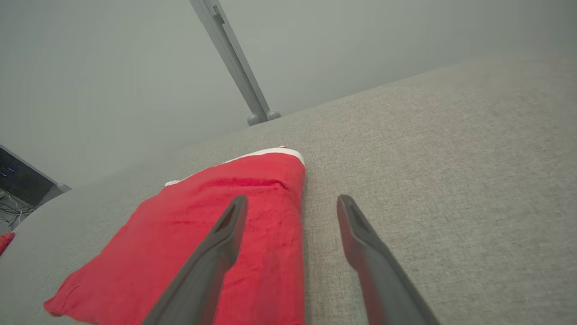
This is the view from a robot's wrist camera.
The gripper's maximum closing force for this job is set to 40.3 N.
Query: Tell me the distance from the viewpoint to the point @ (174,241). Answer in m. Roughly is fine.
Result: 0.15 meters
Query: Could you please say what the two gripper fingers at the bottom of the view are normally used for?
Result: Grasping and holding objects
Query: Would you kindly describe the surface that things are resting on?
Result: A plain, greyish-beige textured surface
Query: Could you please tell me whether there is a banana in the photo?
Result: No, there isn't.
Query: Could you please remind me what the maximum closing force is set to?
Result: 40.3 N
